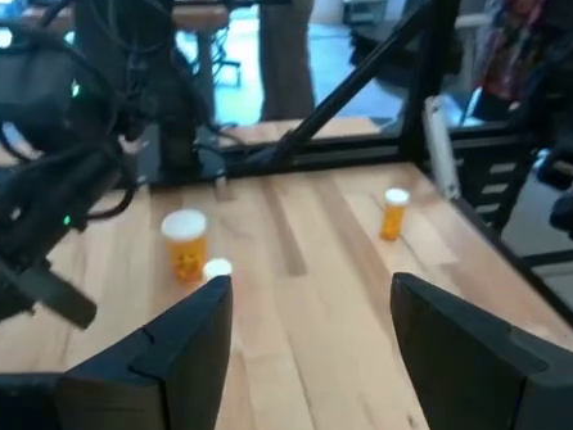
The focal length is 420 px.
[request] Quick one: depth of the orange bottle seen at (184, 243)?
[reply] By my estimate, the orange bottle seen at (184, 243) is 16 inches from the camera.
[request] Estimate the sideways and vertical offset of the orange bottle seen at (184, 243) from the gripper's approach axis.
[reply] The sideways and vertical offset from the gripper's axis to the orange bottle seen at (184, 243) is 4 inches to the left and 4 inches down.
